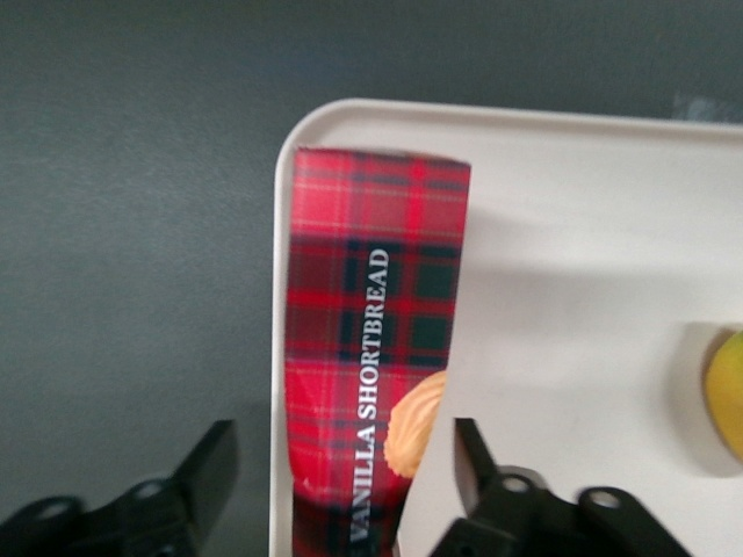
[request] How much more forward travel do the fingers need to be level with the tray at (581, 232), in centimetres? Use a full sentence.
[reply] For the fingertips to be even with the tray at (581, 232), the arm must advance 6.0 centimetres.
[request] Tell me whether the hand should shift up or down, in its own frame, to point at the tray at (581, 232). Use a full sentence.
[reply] To aim directly at the tray at (581, 232), the end effector must shift, in its own frame, up.
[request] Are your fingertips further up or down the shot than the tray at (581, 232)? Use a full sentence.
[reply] The fingertips are further down in the shot.
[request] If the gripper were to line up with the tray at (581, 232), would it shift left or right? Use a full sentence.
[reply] To reach the tray at (581, 232), the hand has to go right.
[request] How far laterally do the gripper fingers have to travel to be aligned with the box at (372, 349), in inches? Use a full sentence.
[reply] Lining my fingers up with the box at (372, 349) takes a sideways move of 0.4 inches to the right.
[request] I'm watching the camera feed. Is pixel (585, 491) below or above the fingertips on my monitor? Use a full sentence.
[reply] In the picture, pixel (585, 491) is below the fingertips.
